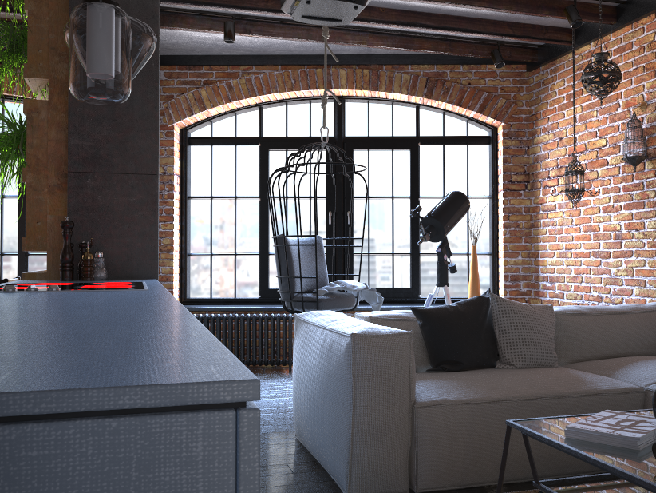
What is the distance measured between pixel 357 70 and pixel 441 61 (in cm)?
75

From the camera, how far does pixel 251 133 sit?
44039 millimetres

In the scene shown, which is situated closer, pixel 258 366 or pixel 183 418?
pixel 183 418

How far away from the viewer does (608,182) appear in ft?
16.7

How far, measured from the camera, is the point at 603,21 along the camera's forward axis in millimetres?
4914

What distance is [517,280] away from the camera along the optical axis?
6.14 meters

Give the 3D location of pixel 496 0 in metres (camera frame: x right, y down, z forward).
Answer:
(1.13, -1.65, 4.69)

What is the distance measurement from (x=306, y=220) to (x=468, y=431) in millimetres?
41438

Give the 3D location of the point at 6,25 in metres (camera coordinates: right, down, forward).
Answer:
(-1.57, -1.08, 3.51)

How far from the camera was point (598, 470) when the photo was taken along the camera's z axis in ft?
9.93

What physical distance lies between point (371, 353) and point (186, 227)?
160 inches

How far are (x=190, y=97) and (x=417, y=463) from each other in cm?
435

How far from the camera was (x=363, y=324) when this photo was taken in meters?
2.95

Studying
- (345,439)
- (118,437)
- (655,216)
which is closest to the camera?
(118,437)

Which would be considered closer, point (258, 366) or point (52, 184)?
point (52, 184)

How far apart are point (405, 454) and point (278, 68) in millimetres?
4281

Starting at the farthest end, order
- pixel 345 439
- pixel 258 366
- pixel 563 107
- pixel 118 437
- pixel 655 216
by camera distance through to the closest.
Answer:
pixel 258 366 > pixel 563 107 > pixel 655 216 > pixel 345 439 > pixel 118 437

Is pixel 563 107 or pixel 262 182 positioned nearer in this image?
pixel 563 107

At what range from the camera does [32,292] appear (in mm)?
2115

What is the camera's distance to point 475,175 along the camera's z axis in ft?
142

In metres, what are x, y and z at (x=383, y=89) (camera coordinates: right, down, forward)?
(0.49, -1.38, 6.19)

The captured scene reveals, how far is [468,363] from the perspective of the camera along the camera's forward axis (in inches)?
133

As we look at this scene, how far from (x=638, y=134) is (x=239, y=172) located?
4017cm
